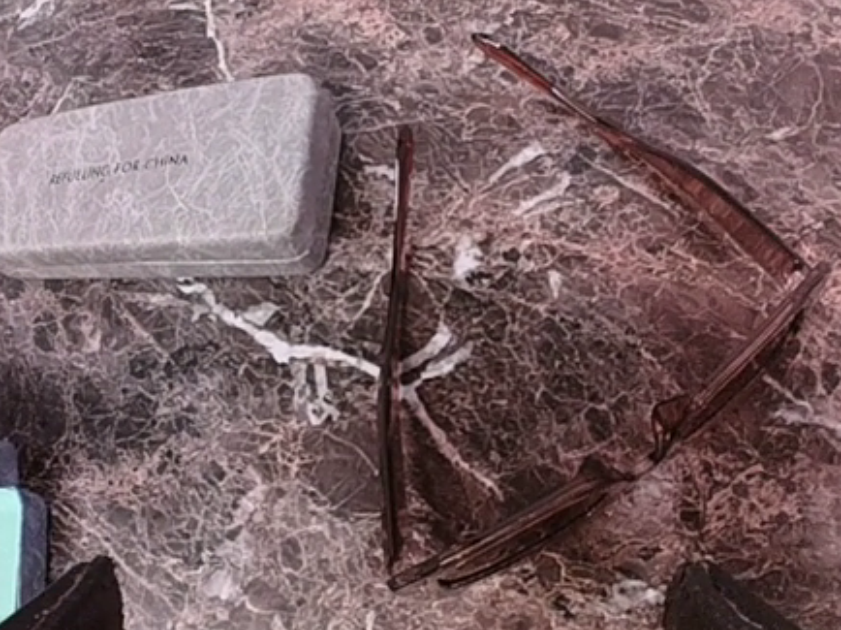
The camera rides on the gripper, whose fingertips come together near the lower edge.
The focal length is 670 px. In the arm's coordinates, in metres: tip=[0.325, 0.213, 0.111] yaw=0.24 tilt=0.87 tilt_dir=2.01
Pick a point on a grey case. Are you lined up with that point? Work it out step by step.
Grey case: at (200, 183)
Where the gripper would land if lowered straight down: (470, 576)
Offset right in the picture ~ -0.082 m
Offset up in the picture ~ 0.126 m
Picture right, in the arm's axes = (cos(yaw), sin(yaw)) = (cos(0.24), sin(0.24)) = (0.971, 0.238)
Picture up, in the arm's axes = (-sin(yaw), cos(yaw)) = (-0.238, 0.971)
Move = offset right * picture right + offset up * picture up = -0.082 * (0.971, 0.238) + 0.126 * (-0.238, 0.971) = (-0.110, 0.103) m
Goal = tip + move = (0.325, 0.213) + (-0.110, 0.103) = (0.215, 0.316) m
Length of the move = sqrt((-0.110)**2 + 0.103**2) = 0.151 m
Lined up (within 0.02 m)? 0.151 >= 0.02, so no
